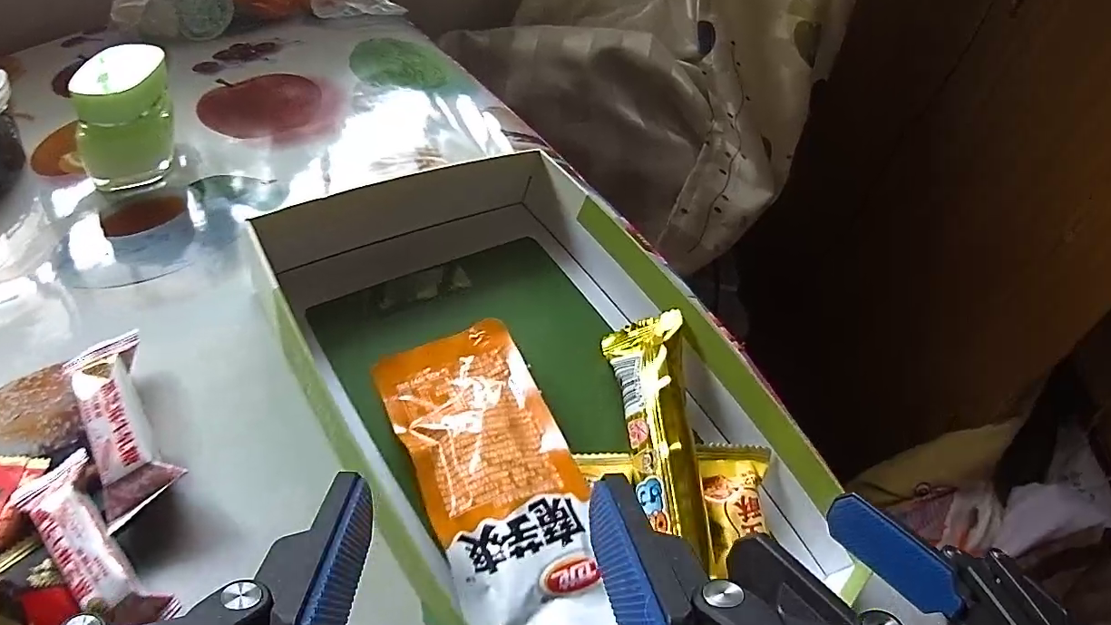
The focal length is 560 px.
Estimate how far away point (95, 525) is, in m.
0.14
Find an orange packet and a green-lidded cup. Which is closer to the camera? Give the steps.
Orange packet: at (502, 488), depth ≈ 17.2 cm
Green-lidded cup: at (119, 91), depth ≈ 20.0 cm
Depths: 17.2 < 20.0
Closer to the camera: orange packet
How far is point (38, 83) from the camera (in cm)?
29.1
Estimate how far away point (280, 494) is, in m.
0.18
